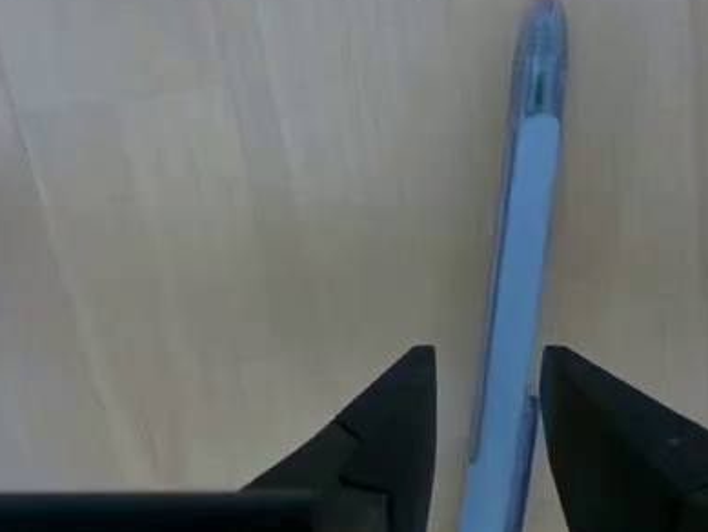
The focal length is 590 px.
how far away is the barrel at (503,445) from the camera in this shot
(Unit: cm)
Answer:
Looks like 13.3 centimeters.
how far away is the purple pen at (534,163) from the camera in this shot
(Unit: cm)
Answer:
Looks like 11.9 centimeters.
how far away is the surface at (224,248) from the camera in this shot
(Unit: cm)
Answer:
Looks like 13.9 centimeters.
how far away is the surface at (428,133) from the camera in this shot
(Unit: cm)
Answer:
Looks like 12.7 centimeters.
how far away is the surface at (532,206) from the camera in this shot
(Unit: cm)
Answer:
Looks like 12.1 centimeters.
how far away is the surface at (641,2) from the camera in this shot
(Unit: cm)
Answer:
Looks like 11.5 centimeters.
